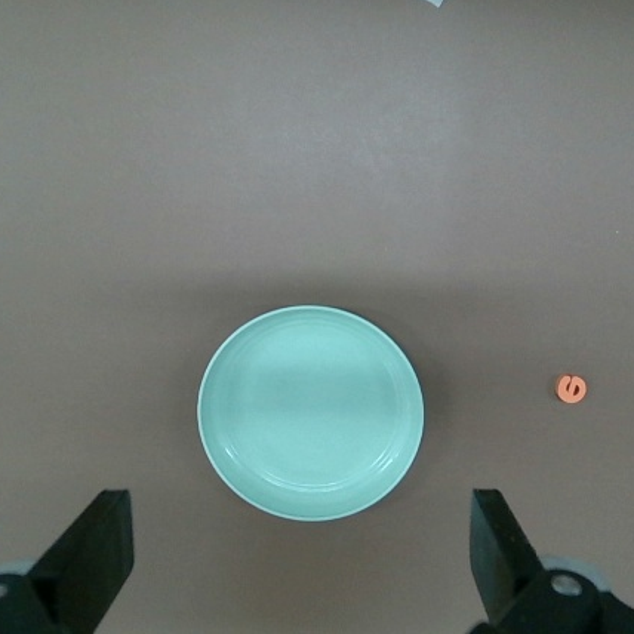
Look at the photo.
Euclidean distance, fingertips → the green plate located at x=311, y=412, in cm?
36.1 centimeters

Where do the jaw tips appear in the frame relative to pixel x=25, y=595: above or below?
above

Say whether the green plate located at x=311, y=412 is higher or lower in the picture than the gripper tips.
higher

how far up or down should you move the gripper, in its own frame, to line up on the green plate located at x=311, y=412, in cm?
down by 8.4 centimeters

